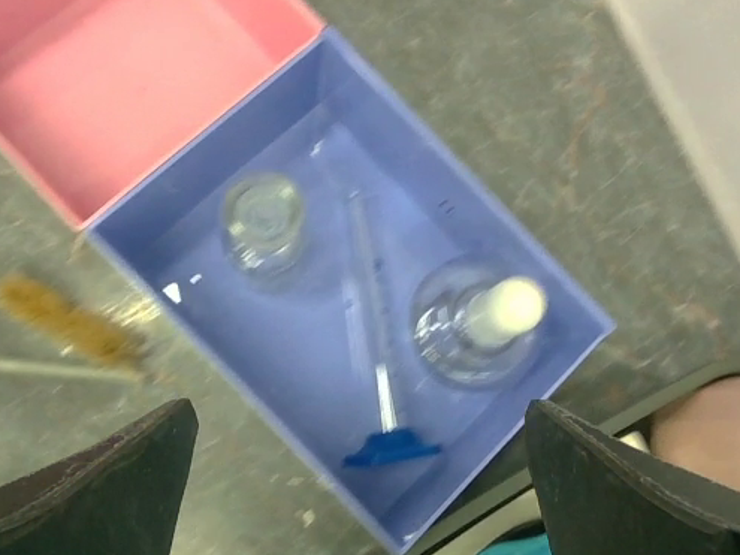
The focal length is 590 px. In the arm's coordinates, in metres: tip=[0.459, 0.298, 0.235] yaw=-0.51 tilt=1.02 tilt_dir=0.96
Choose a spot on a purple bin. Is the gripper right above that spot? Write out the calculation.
Purple bin: pixel (325, 117)
Where the gripper would land: (309, 419)
Offset right in the image ≈ 0.008 m
Offset up in the image ≈ 0.195 m
Image right, in the arm's axes = (cos(yaw), sin(yaw)) = (cos(-0.51), sin(-0.51)) = (0.873, -0.488)
Image up, in the arm's axes = (-sin(yaw), cos(yaw)) = (0.488, 0.873)
Move = offset right · image right + offset up · image up = 0.008 · (0.873, -0.488) + 0.195 · (0.488, 0.873) = (0.102, 0.166) m
Target = tip + move = (0.459, 0.298) + (0.102, 0.166) = (0.561, 0.464) m
Length of the move = √(0.102² + 0.166²) = 0.195 m
Lined up (within 0.02 m)? 0.195 ≥ 0.02, so no
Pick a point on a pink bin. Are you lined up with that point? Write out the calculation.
Pink bin: pixel (88, 75)
Where the gripper would land: (309, 419)
Offset right in the image ≈ -0.139 m
Offset up in the image ≈ 0.213 m
Image right, in the arm's axes = (cos(yaw), sin(yaw)) = (cos(-0.51), sin(-0.51)) = (0.873, -0.488)
Image up, in the arm's axes = (-sin(yaw), cos(yaw)) = (0.488, 0.873)
Move = offset right · image right + offset up · image up = -0.139 · (0.873, -0.488) + 0.213 · (0.488, 0.873) = (-0.017, 0.254) m
Target = tip + move = (0.459, 0.298) + (-0.017, 0.254) = (0.442, 0.552) m
Length of the move = √((-0.017)² + 0.254²) = 0.255 m
Lined up (within 0.02 m)? 0.255 ≥ 0.02, so no
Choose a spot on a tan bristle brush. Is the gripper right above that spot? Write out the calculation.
Tan bristle brush: pixel (29, 299)
Where the gripper would land: (309, 419)
Offset right in the image ≈ -0.161 m
Offset up in the image ≈ 0.069 m
Image right, in the arm's axes = (cos(yaw), sin(yaw)) = (cos(-0.51), sin(-0.51)) = (0.873, -0.488)
Image up, in the arm's axes = (-sin(yaw), cos(yaw)) = (0.488, 0.873)
Move = offset right · image right + offset up · image up = -0.161 · (0.873, -0.488) + 0.069 · (0.488, 0.873) = (-0.107, 0.139) m
Target = tip + move = (0.459, 0.298) + (-0.107, 0.139) = (0.352, 0.437) m
Length of the move = √((-0.107)² + 0.139²) = 0.175 m
Lined up (within 0.02 m)? 0.175 ≥ 0.02, so no
